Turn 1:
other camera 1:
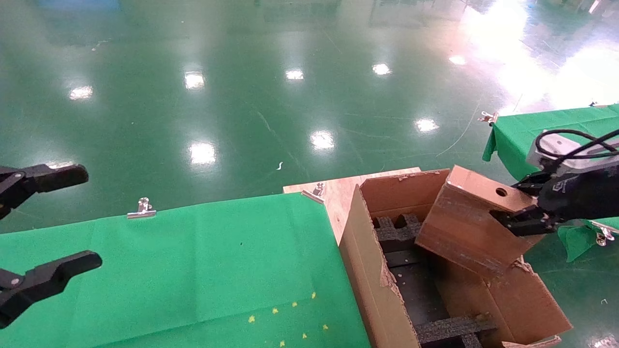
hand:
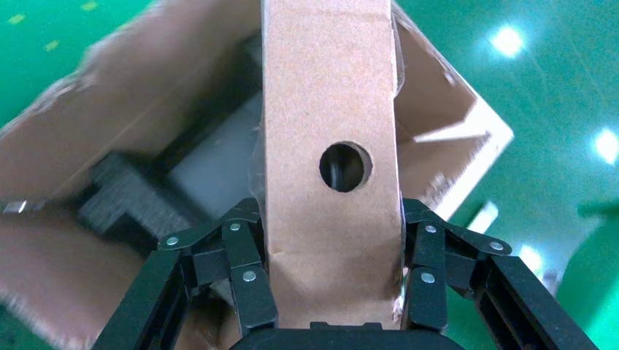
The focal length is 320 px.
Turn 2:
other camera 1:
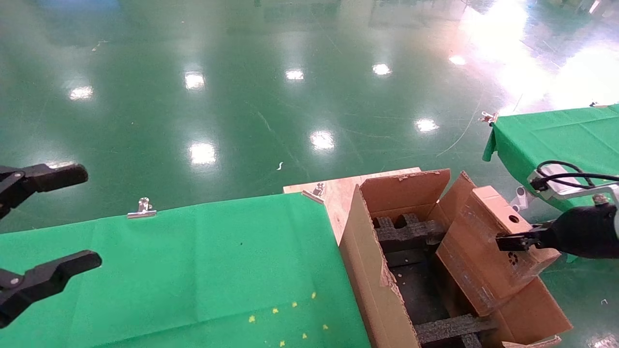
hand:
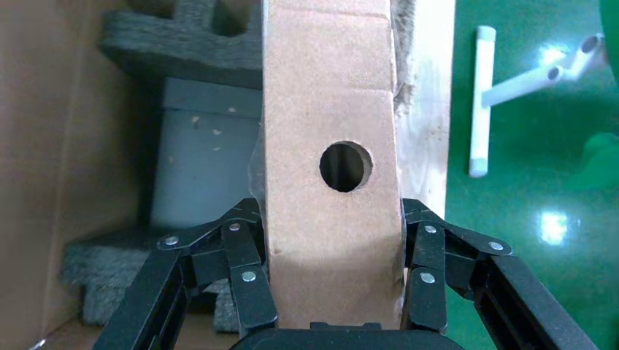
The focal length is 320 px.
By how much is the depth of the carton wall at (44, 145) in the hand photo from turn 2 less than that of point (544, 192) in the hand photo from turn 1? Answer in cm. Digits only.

33

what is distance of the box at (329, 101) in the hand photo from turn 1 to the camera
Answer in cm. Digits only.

12

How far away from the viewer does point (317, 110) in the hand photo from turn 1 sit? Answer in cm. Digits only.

12

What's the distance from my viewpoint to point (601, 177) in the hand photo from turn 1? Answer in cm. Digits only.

62

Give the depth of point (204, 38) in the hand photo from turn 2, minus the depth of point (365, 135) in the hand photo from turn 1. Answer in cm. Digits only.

24

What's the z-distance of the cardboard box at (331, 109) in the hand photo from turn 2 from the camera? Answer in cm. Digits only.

12

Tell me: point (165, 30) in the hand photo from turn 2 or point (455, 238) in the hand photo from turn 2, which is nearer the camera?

point (455, 238) in the hand photo from turn 2

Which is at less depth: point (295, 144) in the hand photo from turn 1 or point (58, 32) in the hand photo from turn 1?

point (295, 144) in the hand photo from turn 1

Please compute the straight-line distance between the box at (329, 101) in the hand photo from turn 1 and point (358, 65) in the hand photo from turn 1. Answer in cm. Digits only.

2

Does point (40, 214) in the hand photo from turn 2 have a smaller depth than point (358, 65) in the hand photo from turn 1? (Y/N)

N

